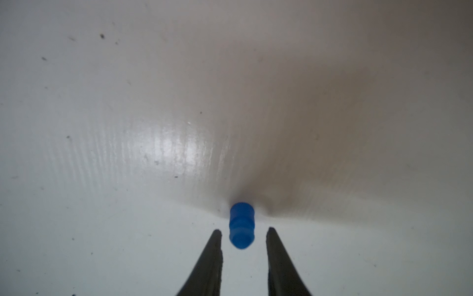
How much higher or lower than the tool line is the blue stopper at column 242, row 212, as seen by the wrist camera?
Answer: up: 0.009 m
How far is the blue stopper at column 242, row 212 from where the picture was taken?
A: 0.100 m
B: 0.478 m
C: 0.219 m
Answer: A
